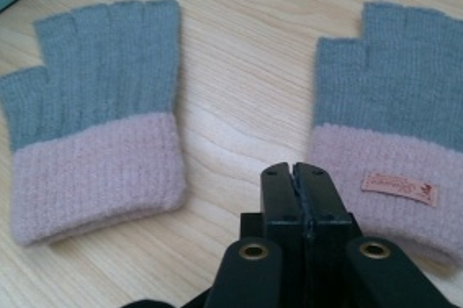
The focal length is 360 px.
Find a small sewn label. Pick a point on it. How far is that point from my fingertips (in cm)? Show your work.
Where the fingertips would meet: pixel (289, 187), depth ≈ 11.2 cm
Small sewn label: pixel (395, 185), depth ≈ 16.0 cm
Forward = object depth - fingertip depth = 16.0 - 11.2 = 4.8 cm
Right of the fingertips ≈ 5.1 cm
Down from the fingertips ≈ 0.2 cm
Straight-line distance = sqrt(forward^2 + right^2 + down^2) = sqrt(4.8^2 + 5.1^2 + 0.2^2) = 7.0 cm
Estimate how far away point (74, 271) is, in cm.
16.4
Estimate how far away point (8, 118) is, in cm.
19.6
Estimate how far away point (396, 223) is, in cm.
15.2
